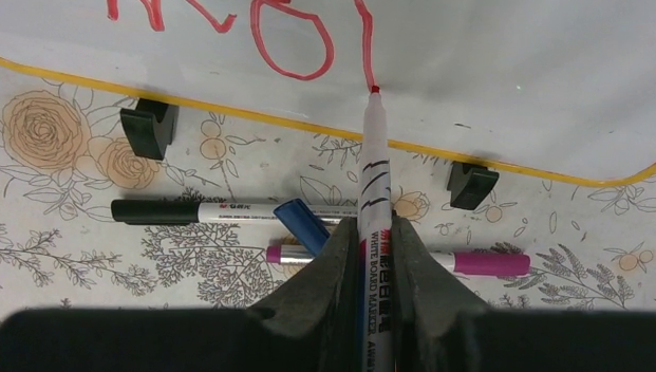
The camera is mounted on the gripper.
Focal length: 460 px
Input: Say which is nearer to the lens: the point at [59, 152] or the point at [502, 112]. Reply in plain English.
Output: Going with the point at [502, 112].
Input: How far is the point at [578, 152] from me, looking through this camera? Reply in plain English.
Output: Approximately 18.8 centimetres.
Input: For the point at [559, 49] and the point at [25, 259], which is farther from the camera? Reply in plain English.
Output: The point at [25, 259] sits farther back.
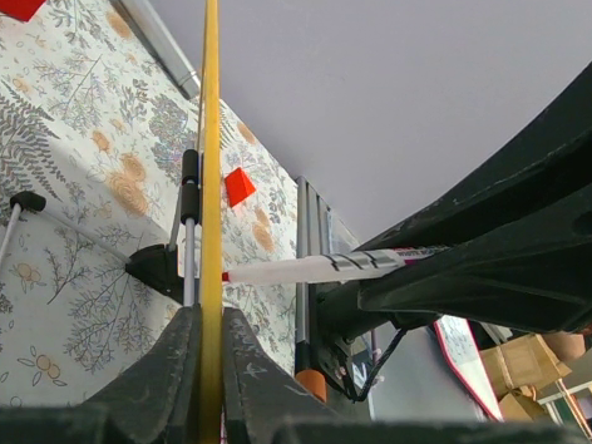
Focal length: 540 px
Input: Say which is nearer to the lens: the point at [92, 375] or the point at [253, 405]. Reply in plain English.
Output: Going with the point at [253, 405].
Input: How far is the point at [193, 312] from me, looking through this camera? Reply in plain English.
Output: Approximately 12.9 centimetres.
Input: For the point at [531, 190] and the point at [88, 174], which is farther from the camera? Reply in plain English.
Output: The point at [88, 174] sits farther back.
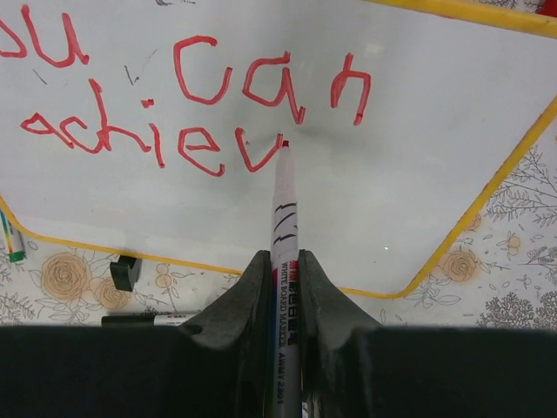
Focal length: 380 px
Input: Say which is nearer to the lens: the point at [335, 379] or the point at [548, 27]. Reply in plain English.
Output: Going with the point at [335, 379].
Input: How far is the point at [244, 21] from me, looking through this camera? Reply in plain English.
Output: Approximately 14.8 centimetres.
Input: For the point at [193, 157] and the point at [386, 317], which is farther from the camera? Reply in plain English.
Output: The point at [386, 317] sits farther back.
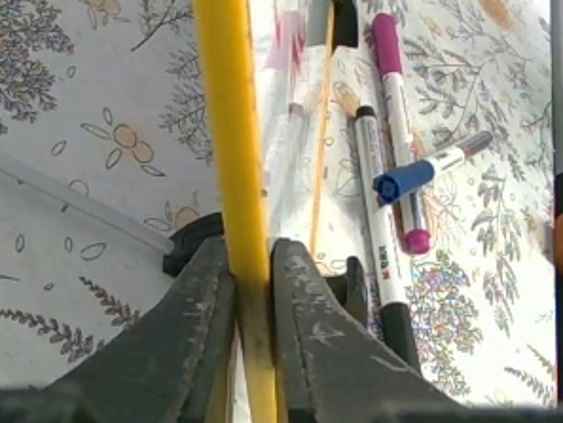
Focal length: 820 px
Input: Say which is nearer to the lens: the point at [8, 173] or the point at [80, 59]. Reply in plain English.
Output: Going with the point at [8, 173].
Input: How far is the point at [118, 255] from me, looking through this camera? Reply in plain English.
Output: Approximately 25.0 centimetres.
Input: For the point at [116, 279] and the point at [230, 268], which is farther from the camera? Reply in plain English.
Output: The point at [116, 279] sits farther back.
